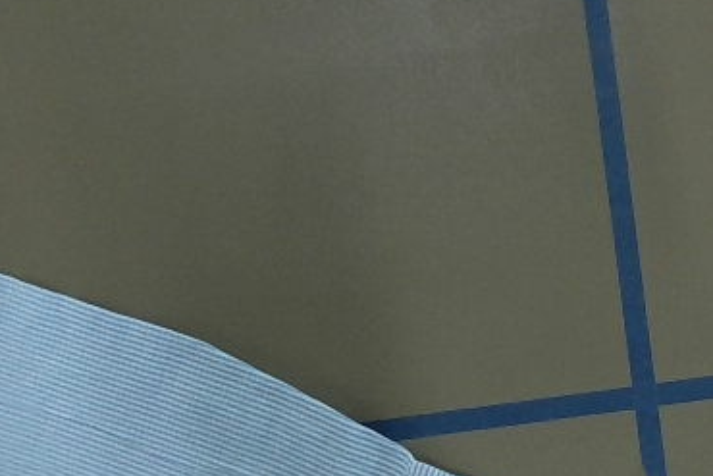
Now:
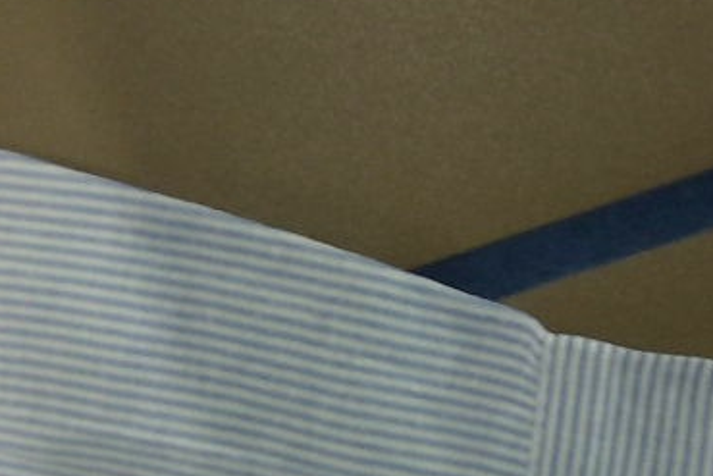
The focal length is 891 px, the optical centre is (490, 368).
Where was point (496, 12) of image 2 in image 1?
[419, 323]
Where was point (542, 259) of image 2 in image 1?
[420, 426]
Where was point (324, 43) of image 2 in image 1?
[346, 320]
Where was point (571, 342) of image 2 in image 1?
[423, 465]
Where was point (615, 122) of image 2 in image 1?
[459, 377]
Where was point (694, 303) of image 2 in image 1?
[477, 456]
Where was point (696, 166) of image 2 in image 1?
[488, 401]
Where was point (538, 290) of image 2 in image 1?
[416, 438]
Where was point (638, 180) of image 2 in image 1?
[464, 402]
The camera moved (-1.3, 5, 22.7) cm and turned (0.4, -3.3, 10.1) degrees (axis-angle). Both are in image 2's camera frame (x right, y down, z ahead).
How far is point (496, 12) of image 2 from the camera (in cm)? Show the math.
Match in image 1: (419, 323)
Lens distortion: small
Without the rotation = (419, 323) rotated by (-0.4, 3.3, -10.1) degrees = (464, 338)
Parallax in y = 338 - 12 = 326 px
Pixels from centre = 338 - 368 = -30 px
Depth = (focal length * move down - pixels from centre * move ahead) / parallax = (891 * 5 - (-30) * 22.7) / 326 = (4455 - (-681)) / 326 = 5136 / 326 = 15.8 cm
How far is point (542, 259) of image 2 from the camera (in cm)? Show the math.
Match in image 1: (420, 426)
Lens distortion: small
Without the rotation = (420, 426) rotated by (-0.4, 3.3, -10.1) degrees = (483, 439)
Parallax in y = 439 - 259 = 180 px
Pixels from centre = 439 - 368 = 71 px
Depth = (focal length * move down - pixels from centre * move ahead) / parallax = (891 * 5 - 71 * 22.7) / 180 = (4455 - 1611.7) / 180 = 2843.3 / 180 = 15.8 cm
